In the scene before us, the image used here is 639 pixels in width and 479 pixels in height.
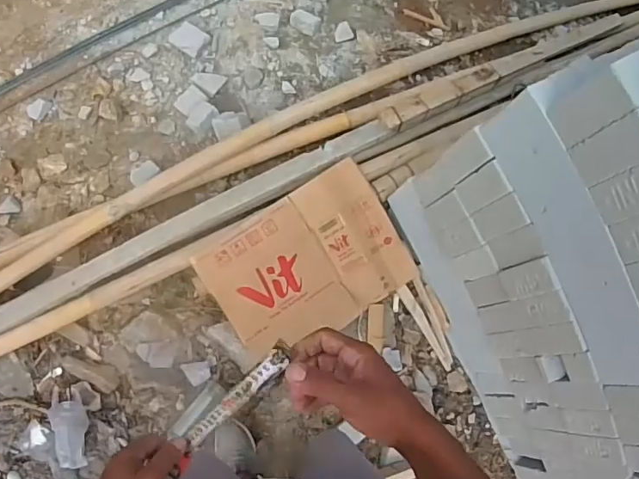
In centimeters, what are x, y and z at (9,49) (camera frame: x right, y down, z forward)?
(-113.4, -77.0, 167.9)

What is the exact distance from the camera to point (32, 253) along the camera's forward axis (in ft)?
4.66

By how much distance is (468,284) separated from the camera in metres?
1.39

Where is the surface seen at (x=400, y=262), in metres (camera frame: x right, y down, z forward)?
(0.252, 0.067, 1.629)

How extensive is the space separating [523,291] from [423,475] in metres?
0.81

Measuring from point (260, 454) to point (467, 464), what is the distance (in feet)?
3.27

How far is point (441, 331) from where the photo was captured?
5.290 feet

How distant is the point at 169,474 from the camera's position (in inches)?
20.67

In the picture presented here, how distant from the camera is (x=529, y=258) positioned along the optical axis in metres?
1.09

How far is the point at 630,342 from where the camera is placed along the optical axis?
895mm

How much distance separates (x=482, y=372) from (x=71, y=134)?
1.54 m

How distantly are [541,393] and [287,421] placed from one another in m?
0.70

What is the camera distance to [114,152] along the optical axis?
165.1 cm

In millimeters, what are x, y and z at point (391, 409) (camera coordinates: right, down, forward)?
(67, 145, 443)

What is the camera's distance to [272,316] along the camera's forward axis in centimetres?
151.8

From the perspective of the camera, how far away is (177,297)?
152.1 centimetres

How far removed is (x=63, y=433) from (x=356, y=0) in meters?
1.81

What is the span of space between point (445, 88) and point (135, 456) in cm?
153.9
